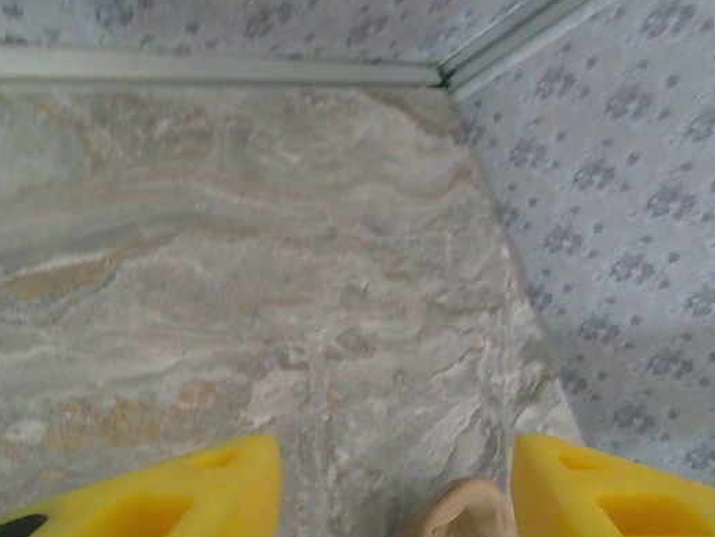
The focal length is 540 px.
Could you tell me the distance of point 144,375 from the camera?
33.2 centimetres

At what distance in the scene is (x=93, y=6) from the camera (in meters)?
0.347

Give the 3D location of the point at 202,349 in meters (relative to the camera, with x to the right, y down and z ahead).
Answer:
(-0.100, 0.053, 0.360)

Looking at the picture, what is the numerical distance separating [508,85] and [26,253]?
548 mm

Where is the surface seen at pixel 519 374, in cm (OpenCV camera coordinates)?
(17.2, 11.2, 56.9)

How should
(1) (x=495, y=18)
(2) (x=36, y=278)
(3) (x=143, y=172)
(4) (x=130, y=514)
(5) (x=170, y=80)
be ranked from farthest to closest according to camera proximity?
(1) (x=495, y=18)
(5) (x=170, y=80)
(3) (x=143, y=172)
(2) (x=36, y=278)
(4) (x=130, y=514)

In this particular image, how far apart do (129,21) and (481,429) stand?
44.1cm

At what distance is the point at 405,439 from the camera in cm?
44.6

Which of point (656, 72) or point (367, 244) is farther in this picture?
point (656, 72)

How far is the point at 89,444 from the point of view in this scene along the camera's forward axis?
0.997 feet

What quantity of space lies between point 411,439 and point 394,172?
0.250 meters

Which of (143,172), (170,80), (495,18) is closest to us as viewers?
(143,172)

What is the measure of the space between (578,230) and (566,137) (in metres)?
0.111

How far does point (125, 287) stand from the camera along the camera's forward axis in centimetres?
33.9

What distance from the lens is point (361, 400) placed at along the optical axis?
0.429 m

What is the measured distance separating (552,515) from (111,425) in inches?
11.72

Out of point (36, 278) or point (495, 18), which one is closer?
point (36, 278)

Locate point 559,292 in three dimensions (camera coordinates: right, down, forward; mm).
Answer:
(255, 30, 672)

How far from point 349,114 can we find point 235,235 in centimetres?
18.6

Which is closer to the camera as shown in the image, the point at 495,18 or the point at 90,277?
the point at 90,277

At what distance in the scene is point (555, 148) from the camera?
63.1 centimetres

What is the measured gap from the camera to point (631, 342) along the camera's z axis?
0.623 metres

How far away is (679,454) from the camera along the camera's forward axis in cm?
61.2
